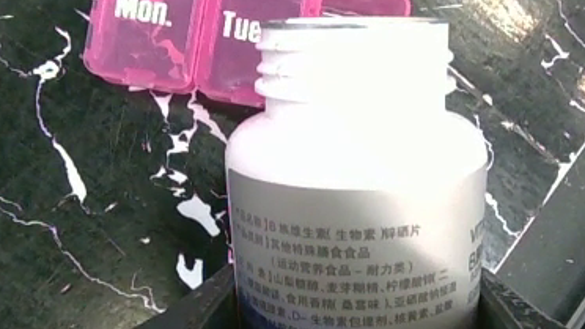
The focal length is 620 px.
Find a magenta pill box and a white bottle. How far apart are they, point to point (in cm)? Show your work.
Magenta pill box: at (176, 16), depth ≈ 16.3 cm
White bottle: at (357, 178), depth ≈ 9.8 cm
Offset across the image ≈ 6.7 cm
Depth offset = 16.3 − 9.8 = 6.5 cm
Distance = √(offset across the image² + depth offset²) = √(6.7² + 6.5²) = 9.3 cm
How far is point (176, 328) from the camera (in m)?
0.10
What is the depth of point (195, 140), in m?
0.18
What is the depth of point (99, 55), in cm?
15.9
